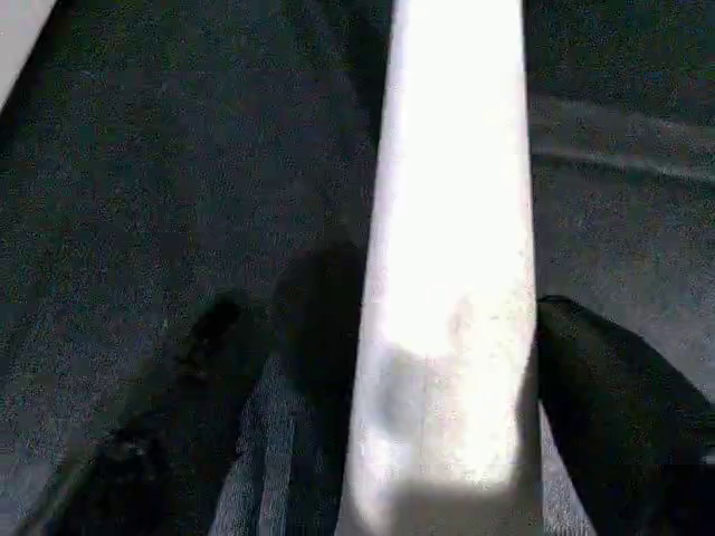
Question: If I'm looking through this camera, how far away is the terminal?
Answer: This photo doesn't show any terminal.

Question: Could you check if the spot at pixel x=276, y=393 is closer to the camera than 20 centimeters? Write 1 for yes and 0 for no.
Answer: 1

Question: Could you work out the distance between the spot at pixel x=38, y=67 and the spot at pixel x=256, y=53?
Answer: 9 centimeters

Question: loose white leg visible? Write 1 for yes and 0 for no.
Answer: 1

